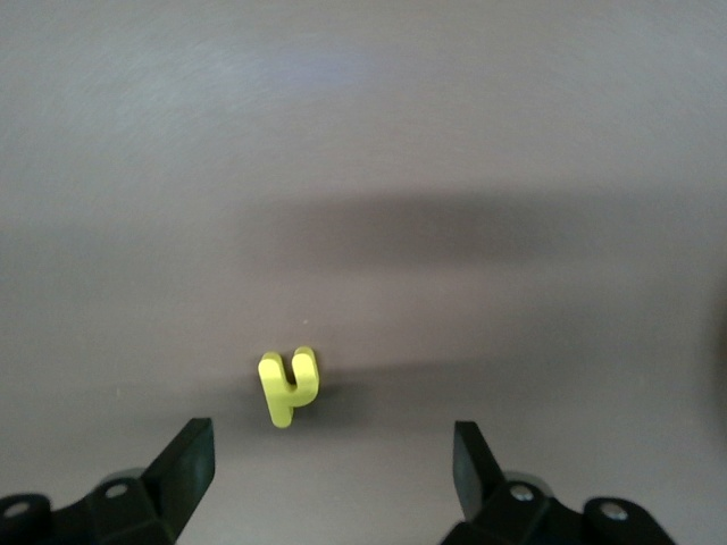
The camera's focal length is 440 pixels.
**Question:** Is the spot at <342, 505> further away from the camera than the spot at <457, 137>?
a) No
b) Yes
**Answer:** b)

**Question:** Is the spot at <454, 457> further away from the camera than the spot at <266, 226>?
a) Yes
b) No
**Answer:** b)

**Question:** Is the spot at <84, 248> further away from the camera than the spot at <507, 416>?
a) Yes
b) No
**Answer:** b)

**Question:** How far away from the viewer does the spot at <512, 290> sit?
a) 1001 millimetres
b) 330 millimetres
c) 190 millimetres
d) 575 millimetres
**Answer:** c)

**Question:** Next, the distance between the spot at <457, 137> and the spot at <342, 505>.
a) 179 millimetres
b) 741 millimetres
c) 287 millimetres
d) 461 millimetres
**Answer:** a)

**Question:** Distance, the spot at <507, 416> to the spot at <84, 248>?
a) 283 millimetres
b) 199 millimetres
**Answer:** b)

